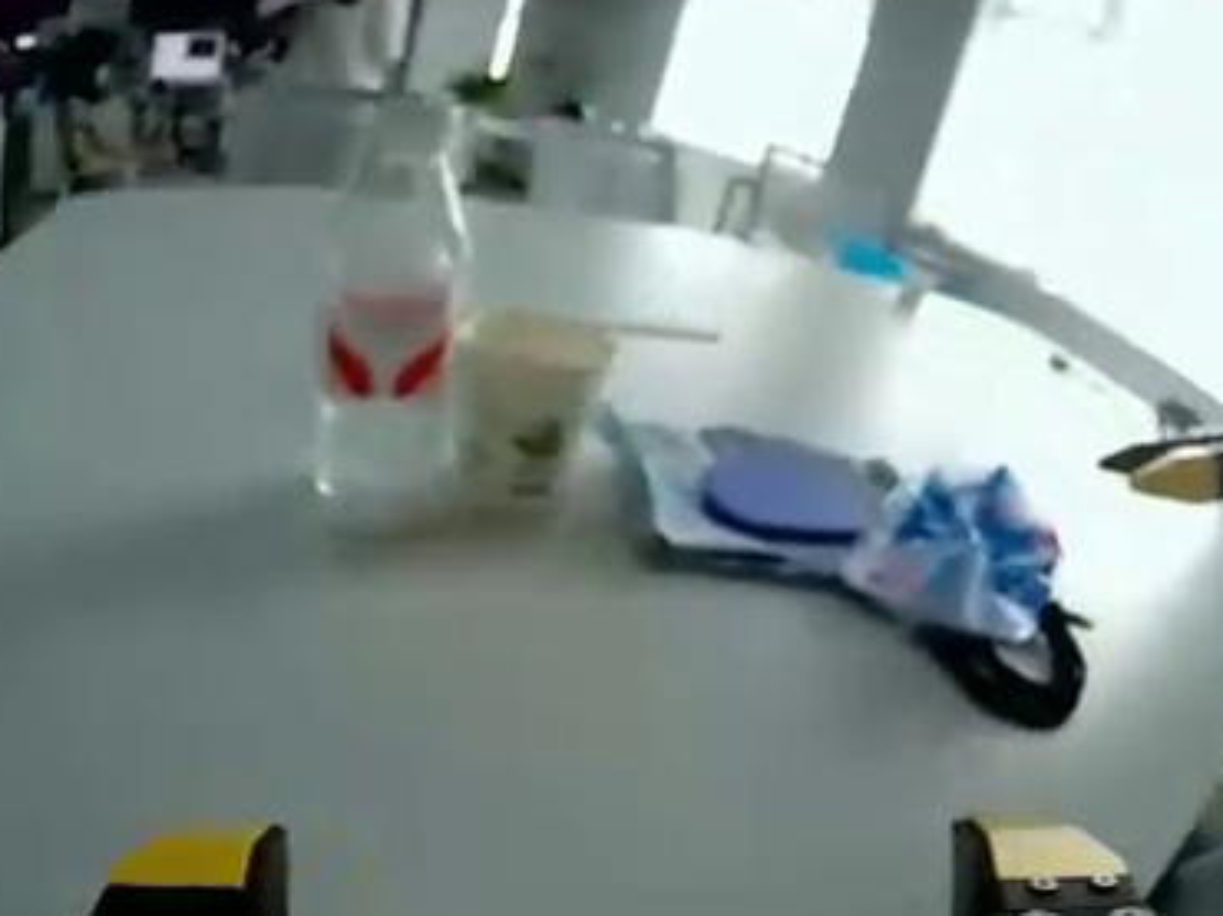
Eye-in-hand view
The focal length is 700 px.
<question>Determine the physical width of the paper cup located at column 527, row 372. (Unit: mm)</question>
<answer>56 mm, roughly.</answer>
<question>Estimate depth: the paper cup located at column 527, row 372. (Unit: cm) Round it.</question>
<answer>Around 27 cm.</answer>
